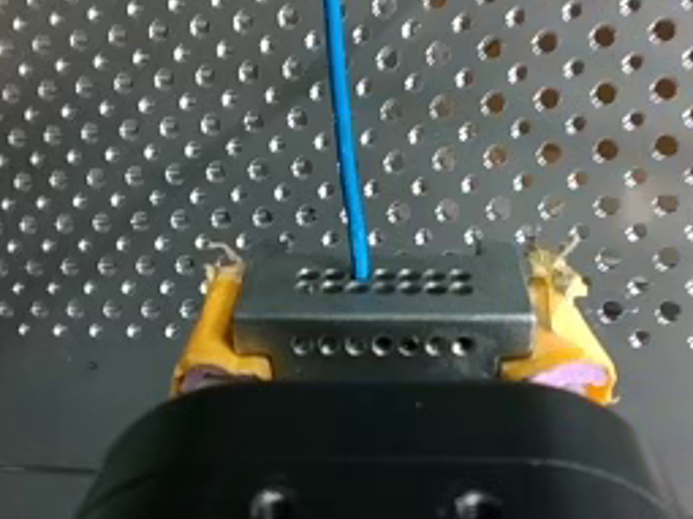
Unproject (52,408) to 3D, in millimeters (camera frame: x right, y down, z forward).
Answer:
(-141, 72, 400)

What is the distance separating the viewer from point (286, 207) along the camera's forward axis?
1.112ft

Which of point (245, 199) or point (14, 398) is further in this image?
point (14, 398)

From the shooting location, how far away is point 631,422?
0.304 metres

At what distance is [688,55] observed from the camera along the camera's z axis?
27.8cm

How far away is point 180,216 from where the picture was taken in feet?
1.184

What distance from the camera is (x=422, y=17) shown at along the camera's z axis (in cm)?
30.6

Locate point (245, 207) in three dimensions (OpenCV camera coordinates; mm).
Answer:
(-42, -22, 346)

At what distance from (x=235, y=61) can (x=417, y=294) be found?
0.240m

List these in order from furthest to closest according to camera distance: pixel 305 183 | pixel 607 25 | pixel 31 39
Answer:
pixel 31 39
pixel 305 183
pixel 607 25

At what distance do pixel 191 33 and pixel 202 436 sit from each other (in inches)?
11.19

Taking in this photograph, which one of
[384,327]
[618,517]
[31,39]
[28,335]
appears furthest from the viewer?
[28,335]

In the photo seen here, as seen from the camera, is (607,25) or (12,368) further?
(12,368)

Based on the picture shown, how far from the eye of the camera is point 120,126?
0.360 m

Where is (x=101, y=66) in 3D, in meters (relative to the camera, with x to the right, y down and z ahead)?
(-0.107, -0.084, 0.360)

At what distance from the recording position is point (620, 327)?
0.300 meters

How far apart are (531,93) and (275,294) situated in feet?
0.668

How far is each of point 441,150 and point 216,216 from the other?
104 millimetres

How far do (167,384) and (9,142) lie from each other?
0.133 metres

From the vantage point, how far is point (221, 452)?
0.082 m

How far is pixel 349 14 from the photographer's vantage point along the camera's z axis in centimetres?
31.6

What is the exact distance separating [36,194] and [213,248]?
9.3cm

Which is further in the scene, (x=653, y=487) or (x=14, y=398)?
(x=14, y=398)
